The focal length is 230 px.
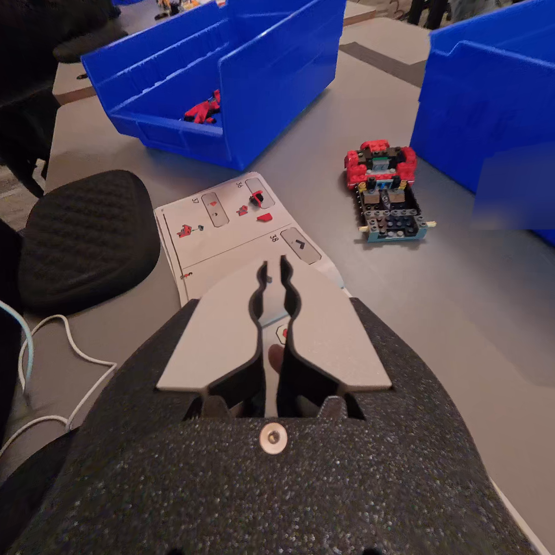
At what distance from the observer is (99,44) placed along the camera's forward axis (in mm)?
569

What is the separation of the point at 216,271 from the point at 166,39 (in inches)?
14.22

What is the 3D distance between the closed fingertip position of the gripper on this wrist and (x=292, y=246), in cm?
7.4

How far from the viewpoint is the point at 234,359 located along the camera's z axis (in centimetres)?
7.1

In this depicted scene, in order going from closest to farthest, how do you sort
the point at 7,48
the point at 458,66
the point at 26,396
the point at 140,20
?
the point at 26,396 → the point at 458,66 → the point at 7,48 → the point at 140,20

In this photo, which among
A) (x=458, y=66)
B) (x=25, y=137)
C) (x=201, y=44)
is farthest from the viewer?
(x=25, y=137)

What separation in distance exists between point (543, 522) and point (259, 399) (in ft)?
0.511

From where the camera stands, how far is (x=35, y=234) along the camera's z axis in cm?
23.7

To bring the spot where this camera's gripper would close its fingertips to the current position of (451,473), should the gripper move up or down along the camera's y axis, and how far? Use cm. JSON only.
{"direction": "down", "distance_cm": 5.0}

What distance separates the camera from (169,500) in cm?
4.1

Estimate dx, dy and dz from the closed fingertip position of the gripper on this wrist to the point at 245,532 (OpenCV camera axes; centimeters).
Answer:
(-0.4, 5.2, -10.5)

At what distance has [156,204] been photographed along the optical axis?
27.5 cm

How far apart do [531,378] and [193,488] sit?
0.209m

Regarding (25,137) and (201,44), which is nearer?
(201,44)

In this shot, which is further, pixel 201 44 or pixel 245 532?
pixel 201 44

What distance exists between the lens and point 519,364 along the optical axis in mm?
153

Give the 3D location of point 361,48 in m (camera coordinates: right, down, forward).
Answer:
(0.168, -0.460, 0.468)

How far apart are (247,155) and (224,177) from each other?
0.041m

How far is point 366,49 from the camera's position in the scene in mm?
463

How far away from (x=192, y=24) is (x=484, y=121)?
0.418 m

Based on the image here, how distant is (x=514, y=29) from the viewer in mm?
227

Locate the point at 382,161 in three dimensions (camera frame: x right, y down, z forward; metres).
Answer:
(0.110, -0.122, 0.244)

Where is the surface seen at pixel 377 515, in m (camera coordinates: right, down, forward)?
(0.017, 0.041, 0.040)

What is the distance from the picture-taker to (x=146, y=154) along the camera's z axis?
33.5 cm

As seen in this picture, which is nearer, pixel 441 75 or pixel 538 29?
pixel 441 75

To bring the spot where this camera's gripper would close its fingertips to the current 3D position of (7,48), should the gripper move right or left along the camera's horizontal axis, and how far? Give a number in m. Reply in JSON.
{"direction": "left", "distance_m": 0.609}

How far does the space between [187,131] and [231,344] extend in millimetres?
259
